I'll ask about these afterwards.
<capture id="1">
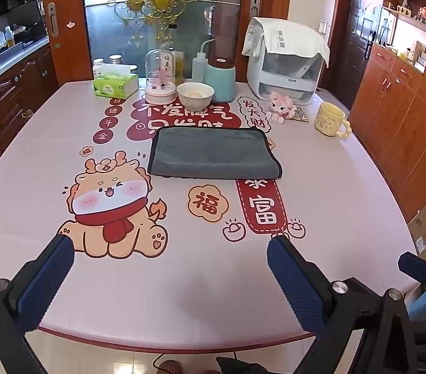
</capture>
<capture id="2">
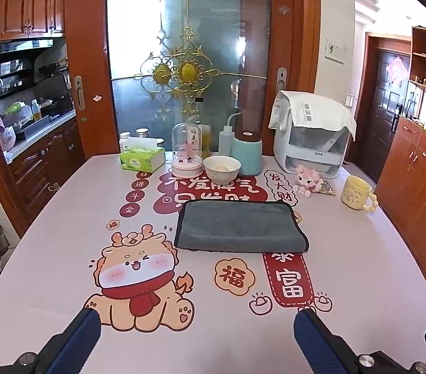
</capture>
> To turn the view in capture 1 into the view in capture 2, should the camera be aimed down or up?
up
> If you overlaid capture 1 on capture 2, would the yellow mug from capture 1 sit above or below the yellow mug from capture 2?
above
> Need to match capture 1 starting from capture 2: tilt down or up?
down
